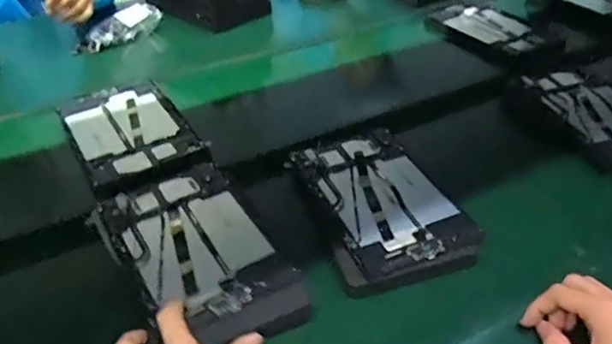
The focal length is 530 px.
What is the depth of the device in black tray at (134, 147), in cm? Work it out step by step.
Opposite edges: (90, 185), (207, 143)
Physical span ≈ 17.6 cm
Span in the image = √((207 - 90)² + (185 - 143)²) = 124 px
Distance = focal length · physical span / span in the image = 530 · 17.6 / 124 = 75.2 cm
